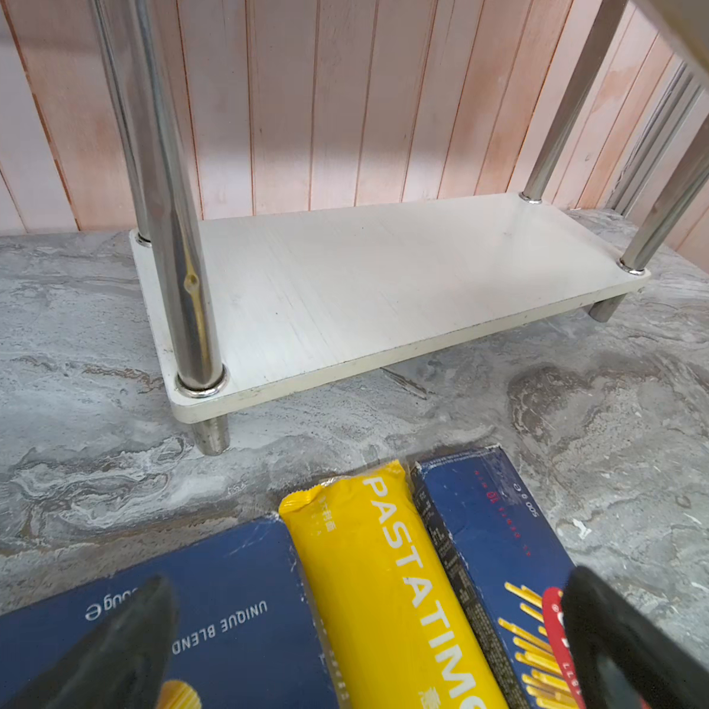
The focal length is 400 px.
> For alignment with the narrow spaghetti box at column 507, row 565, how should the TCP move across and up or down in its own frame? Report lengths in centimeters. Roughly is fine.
right 8 centimeters and down 11 centimeters
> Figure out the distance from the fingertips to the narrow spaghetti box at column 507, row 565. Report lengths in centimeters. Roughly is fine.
~16 centimeters
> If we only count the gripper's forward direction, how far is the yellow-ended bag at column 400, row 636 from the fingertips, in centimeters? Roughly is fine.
~6 centimeters
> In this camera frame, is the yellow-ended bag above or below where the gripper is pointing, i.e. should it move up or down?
down
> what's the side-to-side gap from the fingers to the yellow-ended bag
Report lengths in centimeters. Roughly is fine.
right 2 centimeters
